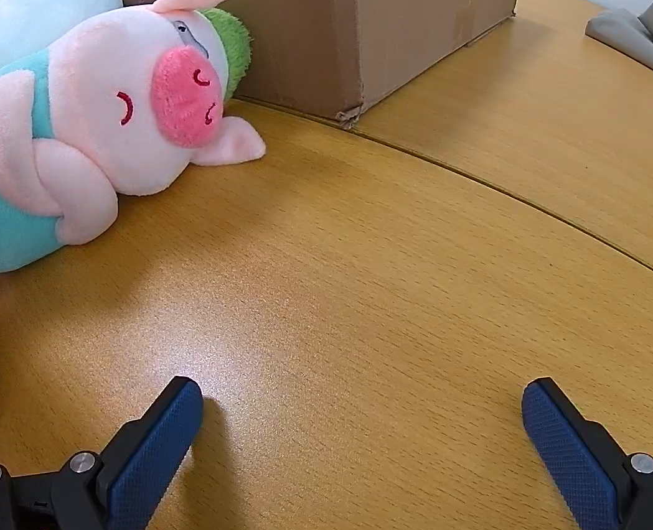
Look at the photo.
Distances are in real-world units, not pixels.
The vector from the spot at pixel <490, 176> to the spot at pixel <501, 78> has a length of 12.8 centimeters.
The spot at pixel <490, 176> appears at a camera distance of 17.1 centimeters.
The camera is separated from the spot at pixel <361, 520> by 9.1 centimeters.
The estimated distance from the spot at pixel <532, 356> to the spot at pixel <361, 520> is 7.9 centimeters.
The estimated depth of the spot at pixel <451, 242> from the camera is 14.9 centimeters.
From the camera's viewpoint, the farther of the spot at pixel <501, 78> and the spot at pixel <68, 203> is the spot at pixel <501, 78>.
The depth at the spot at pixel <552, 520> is 8.1 centimeters.
